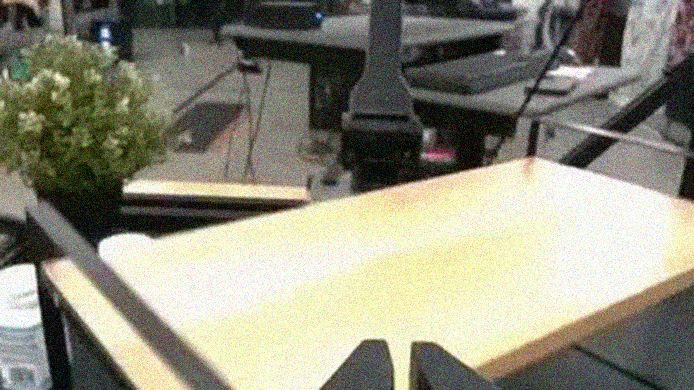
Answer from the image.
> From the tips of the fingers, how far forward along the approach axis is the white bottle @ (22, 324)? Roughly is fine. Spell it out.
Thirty-three centimetres.
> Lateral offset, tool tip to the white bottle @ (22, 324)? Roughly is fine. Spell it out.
Left: twenty-three centimetres.
